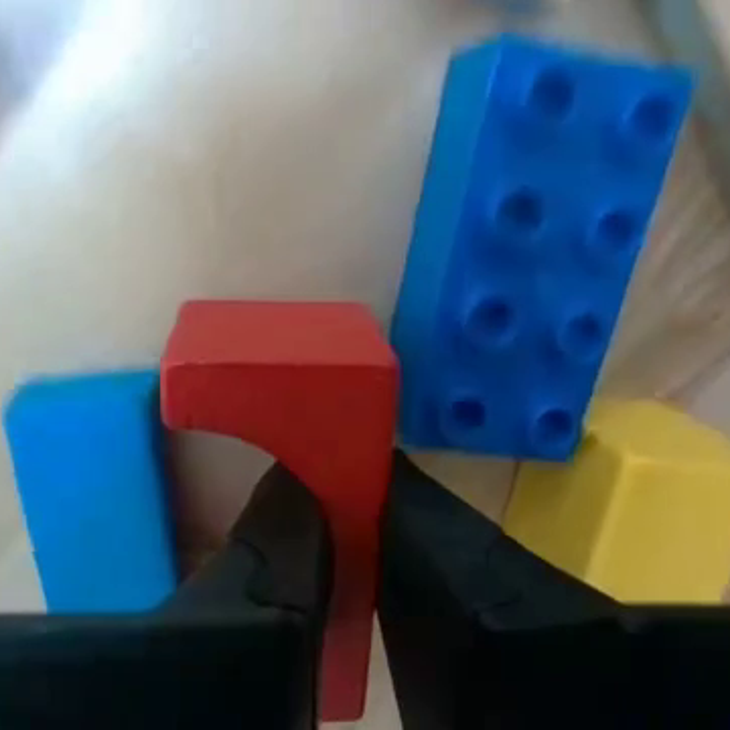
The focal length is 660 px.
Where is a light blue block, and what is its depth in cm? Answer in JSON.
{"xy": [96, 487], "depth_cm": 10.3}
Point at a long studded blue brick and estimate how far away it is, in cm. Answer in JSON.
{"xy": [540, 242], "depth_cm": 9.9}
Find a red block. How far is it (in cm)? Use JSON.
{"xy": [278, 396], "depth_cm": 8.2}
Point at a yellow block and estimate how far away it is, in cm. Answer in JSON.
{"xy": [641, 497], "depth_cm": 10.7}
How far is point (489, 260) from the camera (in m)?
0.099
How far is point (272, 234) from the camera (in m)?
0.114
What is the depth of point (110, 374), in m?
0.116
